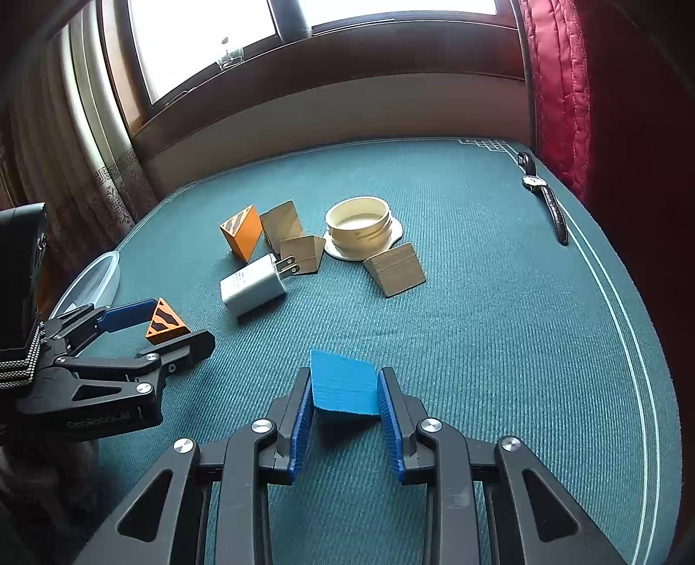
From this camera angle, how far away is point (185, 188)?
51.2 cm

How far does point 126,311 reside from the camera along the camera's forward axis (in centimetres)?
15.8

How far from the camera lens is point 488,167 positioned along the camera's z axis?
264mm

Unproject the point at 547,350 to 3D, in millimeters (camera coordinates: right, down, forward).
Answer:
(107, 24, 114)

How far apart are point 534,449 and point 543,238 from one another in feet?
0.522

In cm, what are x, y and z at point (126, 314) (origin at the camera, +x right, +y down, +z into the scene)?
(-17.7, 0.7, 15.9)

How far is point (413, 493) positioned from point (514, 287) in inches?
5.14

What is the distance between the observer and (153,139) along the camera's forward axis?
502 mm

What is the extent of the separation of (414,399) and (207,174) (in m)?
0.733

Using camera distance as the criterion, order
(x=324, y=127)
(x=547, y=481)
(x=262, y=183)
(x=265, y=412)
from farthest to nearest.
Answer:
(x=324, y=127) → (x=262, y=183) → (x=265, y=412) → (x=547, y=481)

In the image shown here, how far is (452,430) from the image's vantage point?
2.85 inches

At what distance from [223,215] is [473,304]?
315 mm

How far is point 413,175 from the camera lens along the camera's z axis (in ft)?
0.890

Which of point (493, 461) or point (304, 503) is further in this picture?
point (304, 503)

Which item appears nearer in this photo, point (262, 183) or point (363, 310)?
point (363, 310)

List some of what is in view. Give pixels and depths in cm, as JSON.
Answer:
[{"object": "wristwatch", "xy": [543, 191], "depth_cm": 18.6}, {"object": "blue block", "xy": [343, 383], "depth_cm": 11.6}]

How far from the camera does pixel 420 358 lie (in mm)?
132

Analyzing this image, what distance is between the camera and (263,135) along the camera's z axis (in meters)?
0.482
